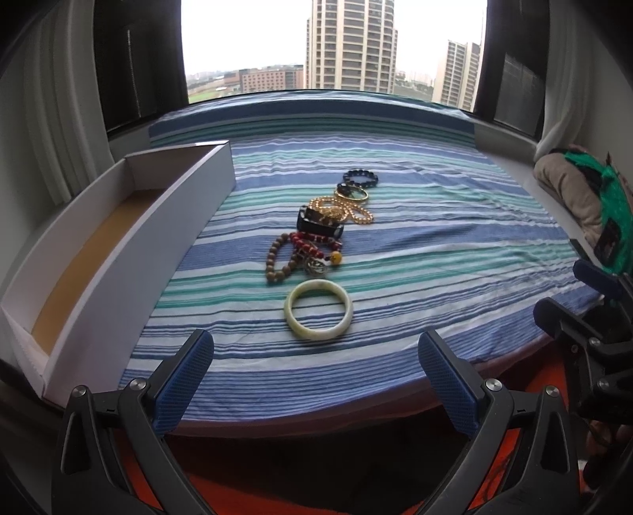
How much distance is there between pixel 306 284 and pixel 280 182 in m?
0.275

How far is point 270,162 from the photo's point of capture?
1.830ft

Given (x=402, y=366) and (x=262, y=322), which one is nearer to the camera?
(x=402, y=366)

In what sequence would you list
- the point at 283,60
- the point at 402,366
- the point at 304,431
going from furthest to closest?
the point at 283,60
the point at 402,366
the point at 304,431

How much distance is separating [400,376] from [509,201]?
1.926 ft

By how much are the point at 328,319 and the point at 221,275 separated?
0.154 meters

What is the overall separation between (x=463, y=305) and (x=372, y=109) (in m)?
0.701

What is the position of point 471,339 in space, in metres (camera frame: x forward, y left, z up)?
(0.246, -0.194, -0.096)

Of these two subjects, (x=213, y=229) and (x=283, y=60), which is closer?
(x=213, y=229)

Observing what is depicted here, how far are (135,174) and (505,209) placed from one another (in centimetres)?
91.4

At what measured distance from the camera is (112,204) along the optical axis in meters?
0.415

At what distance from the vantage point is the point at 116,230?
15.07 inches

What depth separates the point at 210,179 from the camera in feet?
1.243

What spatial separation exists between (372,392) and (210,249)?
296mm

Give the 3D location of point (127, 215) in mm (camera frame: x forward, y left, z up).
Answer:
(415, 410, 101)

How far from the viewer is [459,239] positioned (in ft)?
1.228

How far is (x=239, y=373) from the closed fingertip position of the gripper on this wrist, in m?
0.147

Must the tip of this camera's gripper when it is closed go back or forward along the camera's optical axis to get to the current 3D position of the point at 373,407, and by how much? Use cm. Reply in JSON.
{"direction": "forward", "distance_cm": 7.7}

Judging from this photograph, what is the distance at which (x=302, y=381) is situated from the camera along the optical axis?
0.736ft

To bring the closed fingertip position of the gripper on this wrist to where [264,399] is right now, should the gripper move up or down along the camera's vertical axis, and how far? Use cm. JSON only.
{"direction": "down", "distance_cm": 9.9}

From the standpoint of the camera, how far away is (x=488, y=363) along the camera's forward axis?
8.70 inches

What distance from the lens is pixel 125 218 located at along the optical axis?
1.334 ft

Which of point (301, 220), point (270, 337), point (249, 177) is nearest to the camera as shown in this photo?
point (270, 337)

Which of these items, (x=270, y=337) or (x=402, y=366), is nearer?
(x=402, y=366)

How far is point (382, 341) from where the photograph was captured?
0.254m

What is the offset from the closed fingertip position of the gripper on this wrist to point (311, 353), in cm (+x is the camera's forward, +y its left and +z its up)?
(11.6, 0.3, -6.1)

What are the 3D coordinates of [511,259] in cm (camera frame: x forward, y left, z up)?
(34.2, -36.1, 0.4)
